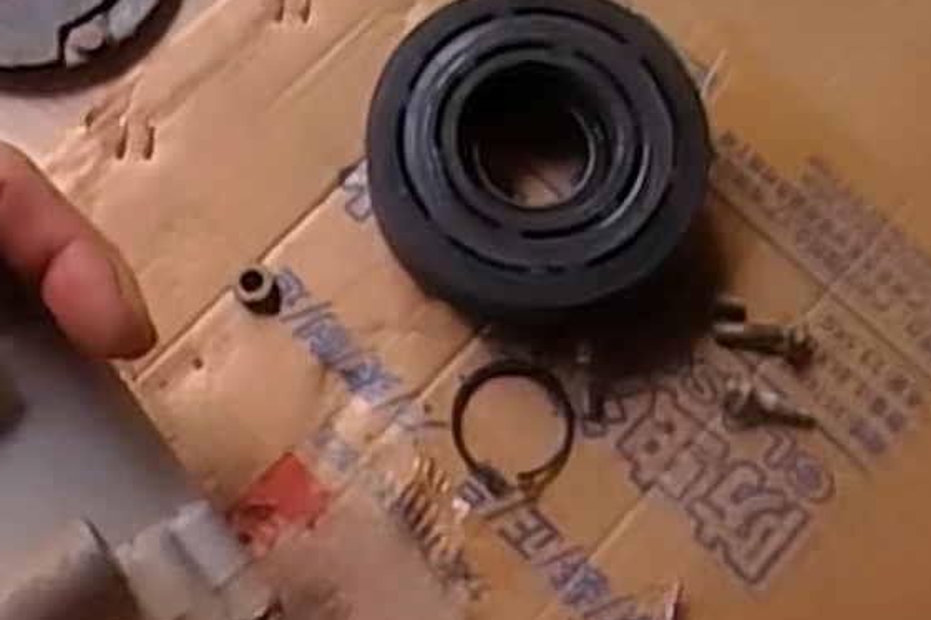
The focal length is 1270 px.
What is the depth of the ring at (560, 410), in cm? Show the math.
Opposite edges: (503, 358), (503, 496)
Physical size ≈ 4.2 cm
Size in pixels = 496 - 358 = 138 px
Depth = focal length × physical size / size in pixels = 1270 × 4.2 / 138 = 38.7 cm
